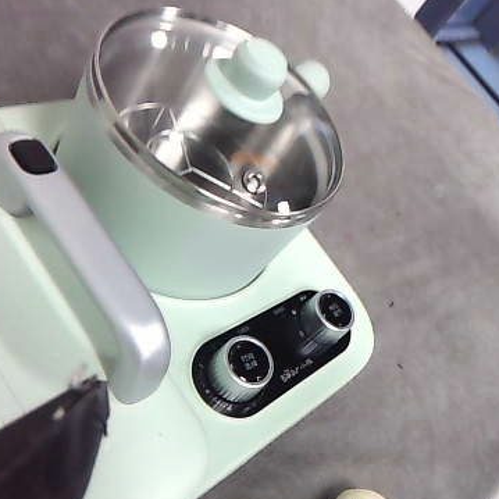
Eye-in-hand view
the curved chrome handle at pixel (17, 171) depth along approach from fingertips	0.17 m.
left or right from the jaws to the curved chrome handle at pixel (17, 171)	Left.
